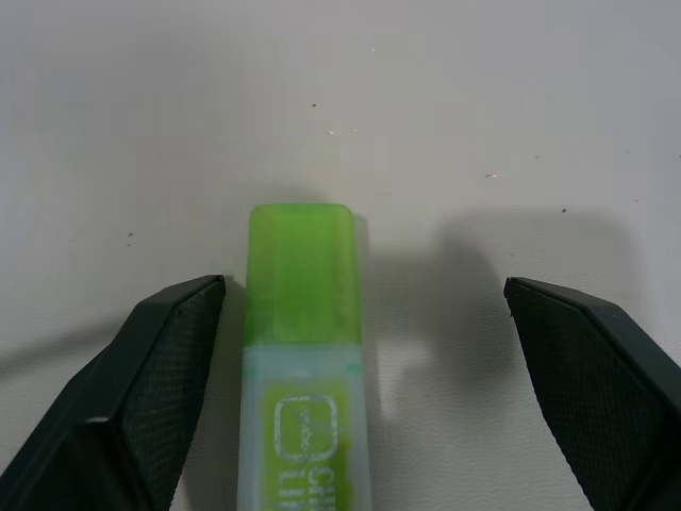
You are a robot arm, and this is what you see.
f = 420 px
The light-green highlighter at (x=300, y=351) — depth? Tell me briefly.
Depth: 0.080 metres.

Where along the depth axis is pixel (x=475, y=170), counting from the camera? Tell me briefly.
0.116 metres, roughly.

So how far away from us is pixel (x=222, y=170) in this picture? Tell me briefly.
Its depth is about 0.110 metres.

How far back from the lens is pixel (x=289, y=194)? Tell me briefly.
Its depth is about 0.109 metres.

Is the distance from the camera to pixel (x=117, y=281) smaller than the distance from the camera to pixel (x=281, y=369)? Answer yes or no.
No

For the log: distance between pixel (x=291, y=352) and the light-green highlighter at (x=300, y=351)? Tell me briefly.
Looks like 0.002 metres.

Please tell me the depth of pixel (x=291, y=352) as seen from the camera. Tell me briefly.
Its depth is about 0.079 metres.

